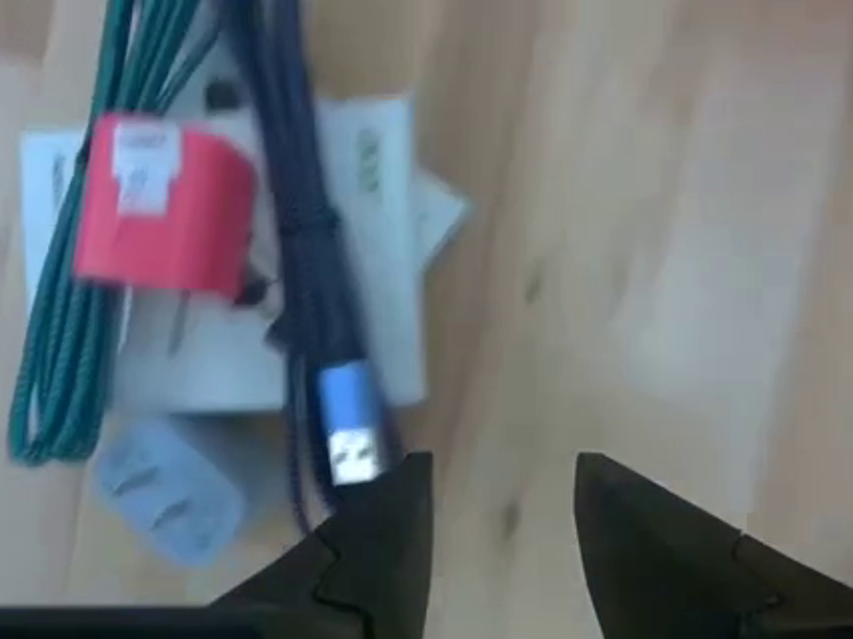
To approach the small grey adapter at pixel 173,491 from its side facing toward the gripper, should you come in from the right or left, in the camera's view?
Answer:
right
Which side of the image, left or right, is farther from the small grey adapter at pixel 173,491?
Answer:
right
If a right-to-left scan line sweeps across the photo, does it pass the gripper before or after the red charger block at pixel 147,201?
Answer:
before
